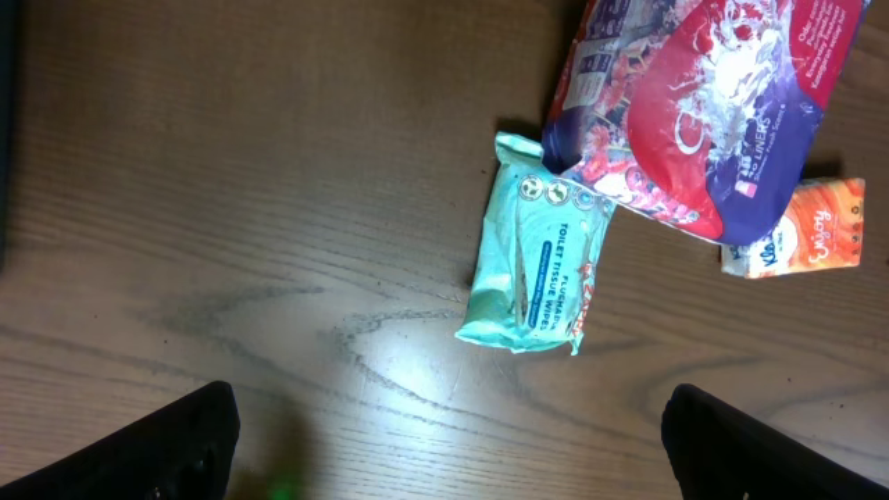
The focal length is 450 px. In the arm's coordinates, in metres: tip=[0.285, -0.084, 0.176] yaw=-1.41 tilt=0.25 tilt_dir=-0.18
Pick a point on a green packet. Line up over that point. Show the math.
Green packet: pixel (547, 217)
Spot straight below the gripper: (421, 238)
Error right in the image ≈ 0.068 m
Error up in the image ≈ 0.018 m
Image right, in the arm's axes = (cos(yaw), sin(yaw)) = (cos(-1.41), sin(-1.41)) = (0.160, -0.987)
Image up, in the arm's axes = (-sin(yaw), cos(yaw)) = (0.987, 0.160)
Move = error right × image right + error up × image up = 0.068 × (0.160, -0.987) + 0.018 × (0.987, 0.160) = (0.029, -0.064) m
New position = tip + move = (0.285, -0.084) + (0.029, -0.064) = (0.314, -0.148) m
Distance to move = √(0.029² + (-0.064)²) = 0.070 m
Already lined up (within 0.02 m)? 0.070 ≥ 0.02, so no
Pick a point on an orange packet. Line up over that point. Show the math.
Orange packet: pixel (813, 242)
Spot straight below the gripper: (421, 238)
Error right in the image ≈ 0.228 m
Error up in the image ≈ 0.004 m
Image right, in the arm's axes = (cos(yaw), sin(yaw)) = (cos(-1.41), sin(-1.41)) = (0.160, -0.987)
Image up, in the arm's axes = (-sin(yaw), cos(yaw)) = (0.987, 0.160)
Move = error right × image right + error up × image up = 0.228 × (0.160, -0.987) + 0.004 × (0.987, 0.160) = (0.040, -0.224) m
New position = tip + move = (0.285, -0.084) + (0.040, -0.224) = (0.325, -0.308) m
Distance to move = √(0.040² + (-0.224)²) = 0.228 m
Already lined up (within 0.02 m)? 0.228 ≥ 0.02, so no
